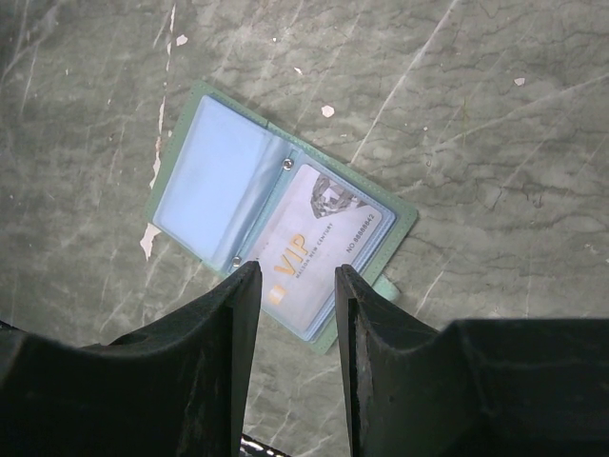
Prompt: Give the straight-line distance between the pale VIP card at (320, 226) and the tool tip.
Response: 0.068m.

